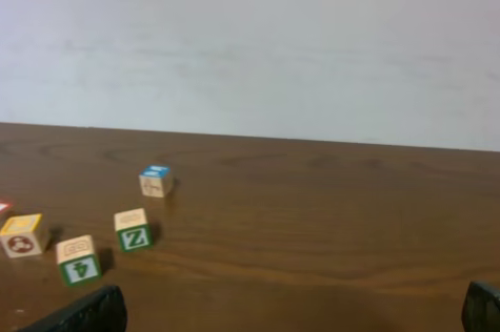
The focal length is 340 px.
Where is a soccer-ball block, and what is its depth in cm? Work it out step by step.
Pixel: (24, 234)
Endpoints: (21, 215), (26, 255)
Apparent size = √((26 - 21)² + (255 - 215)²) = 40 px
Physical size ≈ 4.0 cm
Distance = focal length × physical size / apparent size = 340 × 4.0 / 40 = 34.0 cm
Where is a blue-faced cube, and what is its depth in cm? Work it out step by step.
Pixel: (156, 178)
Endpoints: (156, 165), (156, 196)
Apparent size = 196 - 165 = 31 px
Physical size ≈ 4.0 cm
Distance = focal length × physical size / apparent size = 340 × 4.0 / 31 = 43.9 cm
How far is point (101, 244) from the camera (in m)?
0.360
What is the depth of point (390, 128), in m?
0.587
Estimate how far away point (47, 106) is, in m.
0.613
